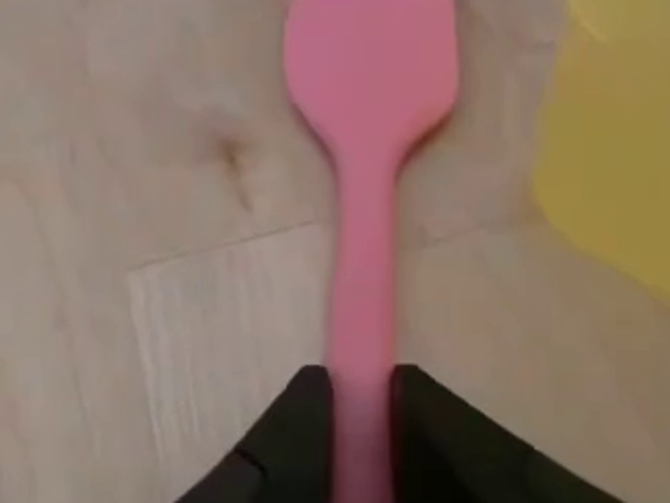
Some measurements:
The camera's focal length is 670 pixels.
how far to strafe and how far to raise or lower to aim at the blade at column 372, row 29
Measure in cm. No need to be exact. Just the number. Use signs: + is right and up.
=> (1, 6)
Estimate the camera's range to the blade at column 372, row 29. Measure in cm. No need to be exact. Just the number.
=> 13
